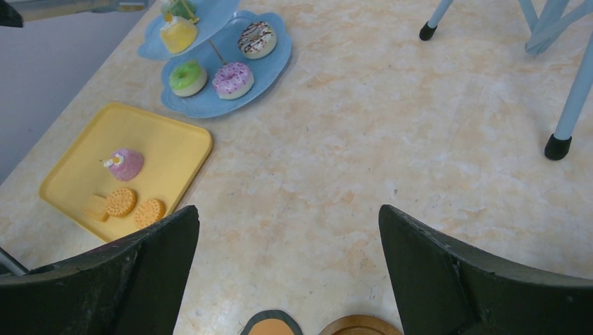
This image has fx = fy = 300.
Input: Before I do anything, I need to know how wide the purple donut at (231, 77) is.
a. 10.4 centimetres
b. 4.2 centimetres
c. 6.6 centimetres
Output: c. 6.6 centimetres
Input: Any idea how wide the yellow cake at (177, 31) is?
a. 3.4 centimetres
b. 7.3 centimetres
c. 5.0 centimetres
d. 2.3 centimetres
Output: c. 5.0 centimetres
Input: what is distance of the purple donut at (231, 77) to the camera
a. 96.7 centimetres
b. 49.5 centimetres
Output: b. 49.5 centimetres
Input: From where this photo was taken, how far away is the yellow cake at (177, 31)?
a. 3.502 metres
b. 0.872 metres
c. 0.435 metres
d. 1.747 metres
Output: c. 0.435 metres
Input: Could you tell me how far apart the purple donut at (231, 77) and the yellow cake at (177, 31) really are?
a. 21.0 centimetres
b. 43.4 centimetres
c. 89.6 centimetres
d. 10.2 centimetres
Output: d. 10.2 centimetres
